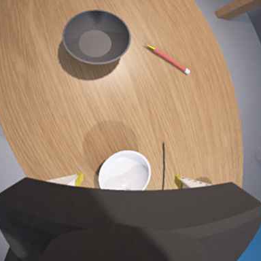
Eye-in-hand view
Query: Which is at less depth: pixel (68, 193) or the pen near (168, 58)?
(a) pixel (68, 193)
(b) the pen near (168, 58)
Result: (a) pixel (68, 193)
Query: How far back from the lens is the bowl near (125, 171)?
(a) 10.2 in
(b) 15.8 in
(c) 6.6 in
(d) 4.2 in
Result: (a) 10.2 in
Query: What is the true 3D distance from the pen near (168, 58) to the bowl near (125, 171)?
(a) 14.5 in
(b) 9.8 in
(c) 6.7 in
(d) 4.5 in
Result: (b) 9.8 in
Query: Depth of pixel (183, 111) from the viewer?
(a) 5.6 in
(b) 2.6 in
(c) 11.8 in
Result: (c) 11.8 in
Query: What's the depth of pixel (219, 73) in this frame?
(a) 13.6 in
(b) 6.5 in
Result: (a) 13.6 in
Query: depth from camera for pixel (184, 69)
(a) 5.2 in
(b) 11.1 in
(c) 7.6 in
Result: (b) 11.1 in
Query: Say how far pixel (79, 30) is from pixel (117, 148).
(a) 9.1 in
(b) 5.0 in
(c) 16.5 in
Result: (a) 9.1 in
